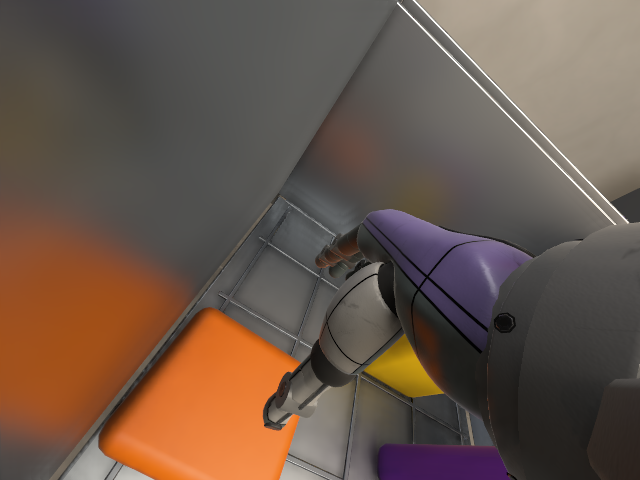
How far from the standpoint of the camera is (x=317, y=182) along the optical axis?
567 millimetres

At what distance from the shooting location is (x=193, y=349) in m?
0.295

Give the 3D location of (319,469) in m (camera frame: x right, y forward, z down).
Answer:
(-0.001, 0.332, 0.320)

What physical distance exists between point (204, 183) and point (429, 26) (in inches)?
17.72

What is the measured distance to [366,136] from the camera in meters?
0.473

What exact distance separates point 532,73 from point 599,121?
54.0 centimetres

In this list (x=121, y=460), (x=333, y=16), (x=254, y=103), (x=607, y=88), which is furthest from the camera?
(x=607, y=88)

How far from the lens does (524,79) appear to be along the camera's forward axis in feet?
4.782

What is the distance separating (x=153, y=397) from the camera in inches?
9.97

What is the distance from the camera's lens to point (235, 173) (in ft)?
0.456

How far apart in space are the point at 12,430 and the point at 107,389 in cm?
14.3

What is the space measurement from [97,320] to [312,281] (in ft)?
1.437

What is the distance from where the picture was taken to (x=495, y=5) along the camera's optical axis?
1.303 meters

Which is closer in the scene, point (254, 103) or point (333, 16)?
point (254, 103)

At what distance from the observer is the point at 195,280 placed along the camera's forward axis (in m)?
0.263

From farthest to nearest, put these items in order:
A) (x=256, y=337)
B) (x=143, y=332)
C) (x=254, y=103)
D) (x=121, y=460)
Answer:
(x=256, y=337) > (x=121, y=460) > (x=143, y=332) > (x=254, y=103)

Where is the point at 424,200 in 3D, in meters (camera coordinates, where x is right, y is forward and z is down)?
(0.230, 0.526, -0.087)

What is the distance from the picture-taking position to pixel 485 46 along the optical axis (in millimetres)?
1412

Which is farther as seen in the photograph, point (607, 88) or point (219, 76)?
point (607, 88)

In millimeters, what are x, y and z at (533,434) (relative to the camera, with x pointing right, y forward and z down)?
(32, 36, 29)

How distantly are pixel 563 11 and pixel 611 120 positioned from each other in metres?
0.729

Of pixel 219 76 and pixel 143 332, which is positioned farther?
pixel 143 332

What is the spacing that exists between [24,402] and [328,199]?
54.5 centimetres
